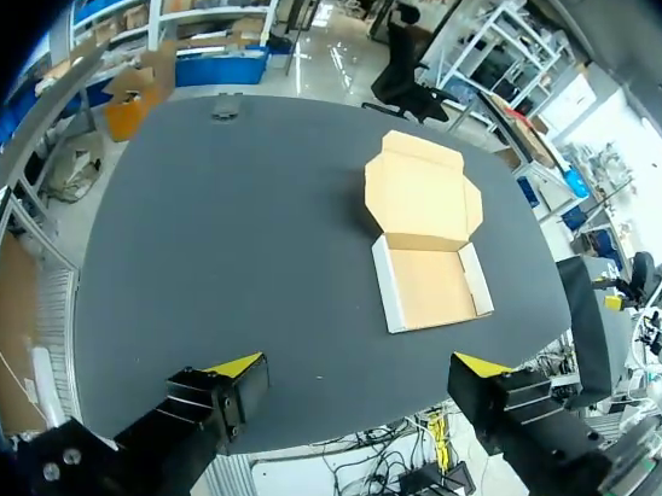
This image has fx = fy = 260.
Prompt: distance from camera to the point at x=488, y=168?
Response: 707 millimeters

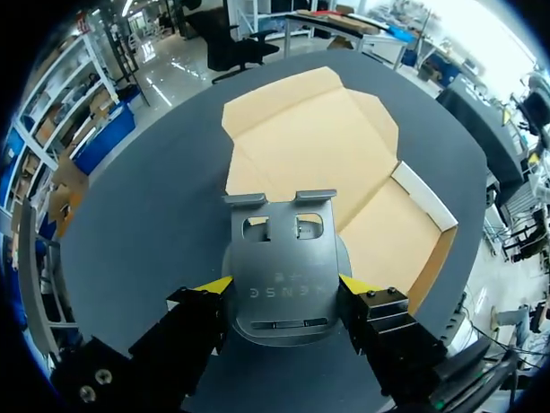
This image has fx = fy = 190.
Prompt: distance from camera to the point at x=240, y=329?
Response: 100 millimeters

